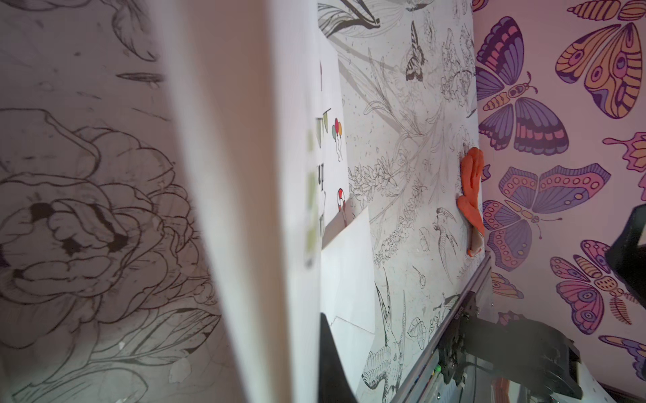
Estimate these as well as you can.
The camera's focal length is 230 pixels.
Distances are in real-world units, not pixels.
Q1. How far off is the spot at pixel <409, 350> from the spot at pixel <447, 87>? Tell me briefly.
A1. About 42.1cm apart.

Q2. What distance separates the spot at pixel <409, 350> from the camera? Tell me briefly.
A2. About 30.9cm.

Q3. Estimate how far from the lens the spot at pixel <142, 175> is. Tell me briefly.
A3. Approximately 11.6cm.

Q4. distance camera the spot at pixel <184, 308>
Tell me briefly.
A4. Somewhere near 12.8cm.

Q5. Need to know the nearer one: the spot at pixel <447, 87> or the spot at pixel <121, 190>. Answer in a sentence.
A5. The spot at pixel <121, 190> is nearer the lens.

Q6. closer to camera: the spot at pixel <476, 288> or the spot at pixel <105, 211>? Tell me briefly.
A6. Should be the spot at pixel <105, 211>.

